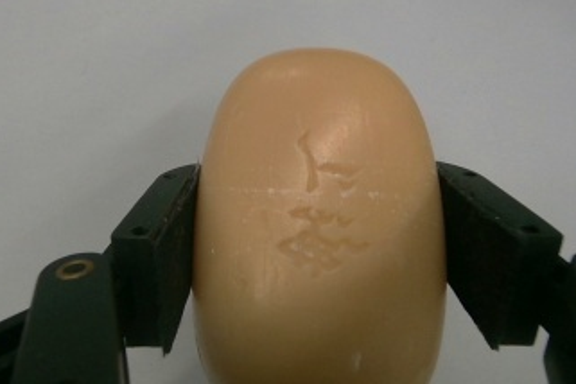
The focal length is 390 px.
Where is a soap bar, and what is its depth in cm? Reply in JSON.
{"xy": [318, 241], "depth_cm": 7.3}
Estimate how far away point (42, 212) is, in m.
0.149
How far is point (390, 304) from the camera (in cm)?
7.2
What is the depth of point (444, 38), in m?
0.187
